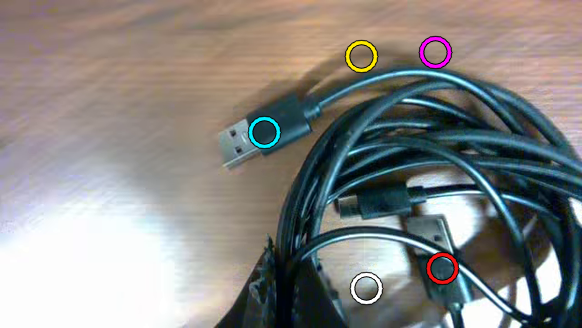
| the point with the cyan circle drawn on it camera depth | 12.6 centimetres |
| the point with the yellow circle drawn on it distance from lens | 13.1 centimetres |
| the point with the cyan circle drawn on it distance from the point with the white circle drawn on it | 8.7 centimetres |
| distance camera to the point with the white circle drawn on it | 13.8 centimetres |
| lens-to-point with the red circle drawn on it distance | 12.3 centimetres |
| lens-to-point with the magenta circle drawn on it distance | 12.9 centimetres |
